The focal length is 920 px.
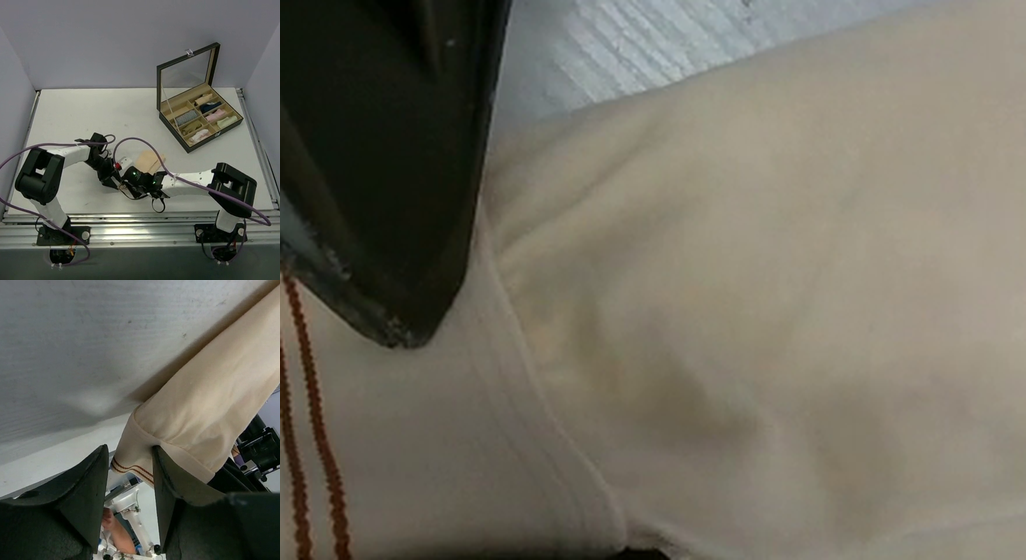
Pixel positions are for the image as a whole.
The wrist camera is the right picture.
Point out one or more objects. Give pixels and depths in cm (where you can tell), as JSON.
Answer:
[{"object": "underwear", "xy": [881, 273], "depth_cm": 14.9}, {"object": "waistband", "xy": [311, 410]}]

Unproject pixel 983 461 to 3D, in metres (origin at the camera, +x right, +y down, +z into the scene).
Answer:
(0.051, 0.029, 0.150)

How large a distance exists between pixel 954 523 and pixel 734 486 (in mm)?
38

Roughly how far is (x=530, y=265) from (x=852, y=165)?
53mm

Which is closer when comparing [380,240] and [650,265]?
[380,240]

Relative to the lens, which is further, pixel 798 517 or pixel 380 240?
pixel 798 517

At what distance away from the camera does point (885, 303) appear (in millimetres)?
149

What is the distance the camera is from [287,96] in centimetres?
7.4

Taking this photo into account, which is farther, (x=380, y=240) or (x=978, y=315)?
(x=978, y=315)

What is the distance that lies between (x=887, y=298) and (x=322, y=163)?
0.096 m

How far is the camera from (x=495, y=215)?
148 mm

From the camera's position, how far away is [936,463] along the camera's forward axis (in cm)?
14.9

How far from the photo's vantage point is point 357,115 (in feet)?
0.281

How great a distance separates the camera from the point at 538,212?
148 mm

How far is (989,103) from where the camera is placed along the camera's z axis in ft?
0.498

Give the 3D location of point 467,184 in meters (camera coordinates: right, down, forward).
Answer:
(-0.023, -0.012, 0.113)

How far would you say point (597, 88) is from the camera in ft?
0.491

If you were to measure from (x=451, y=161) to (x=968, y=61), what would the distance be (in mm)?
88
